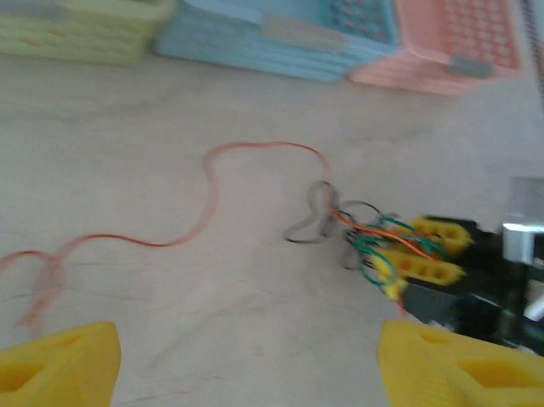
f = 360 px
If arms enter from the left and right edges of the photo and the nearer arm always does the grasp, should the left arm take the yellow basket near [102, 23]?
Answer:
yes
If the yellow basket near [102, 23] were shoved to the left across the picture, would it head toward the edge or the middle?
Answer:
the edge
